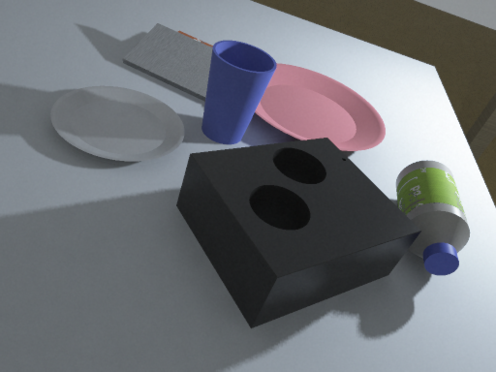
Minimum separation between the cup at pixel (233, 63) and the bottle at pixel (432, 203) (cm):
18 cm
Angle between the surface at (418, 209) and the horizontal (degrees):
57°
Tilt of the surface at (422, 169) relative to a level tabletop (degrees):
35°
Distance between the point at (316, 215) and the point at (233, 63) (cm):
23 cm
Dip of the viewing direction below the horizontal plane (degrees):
37°
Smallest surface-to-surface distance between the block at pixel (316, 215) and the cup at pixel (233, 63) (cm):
7 cm
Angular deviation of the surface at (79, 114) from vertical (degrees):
89°
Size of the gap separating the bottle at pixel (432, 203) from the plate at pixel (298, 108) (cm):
6 cm
